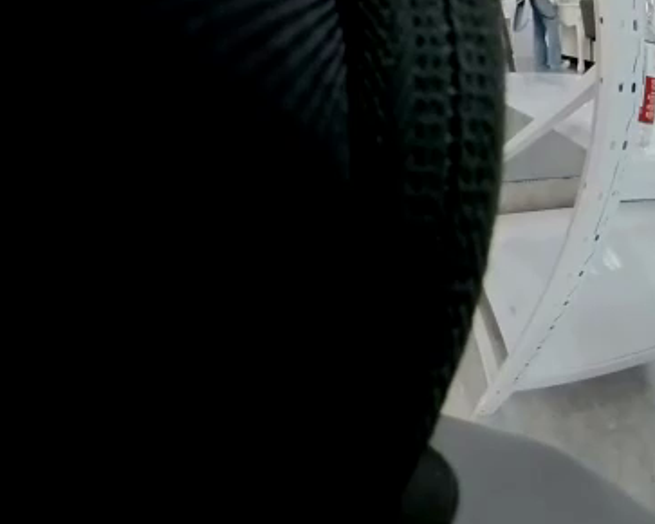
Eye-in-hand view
So which is further, point (491, 329) or point (507, 203)?

Checking point (491, 329) against point (507, 203), the farther from the camera turns out to be point (507, 203).

Report the depth value at point (506, 203).

Relative to the camera, point (506, 203) sits at a depth of 96.3 cm.

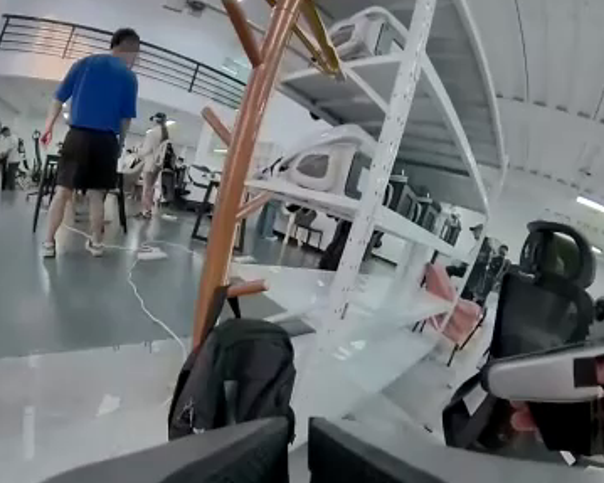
So which is further, point (335, 413) or point (106, 123)?

Checking point (335, 413) against point (106, 123), the farther from the camera turns out to be point (106, 123).

Report the depth value at point (115, 339).

Relative to the camera, point (115, 339) sits at a depth of 86.5 cm.

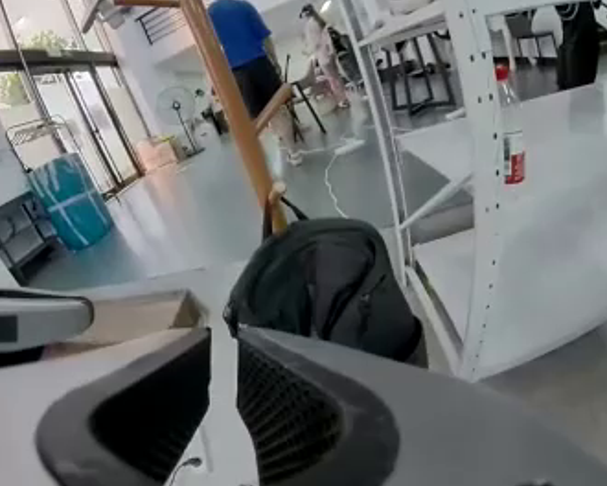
So which is further, point (120, 140) or point (35, 264)?

Checking point (120, 140) against point (35, 264), the farther from the camera turns out to be point (120, 140).

Report the depth value at point (22, 345).

Relative to the camera, point (22, 345) sits at a depth of 11.4 cm.

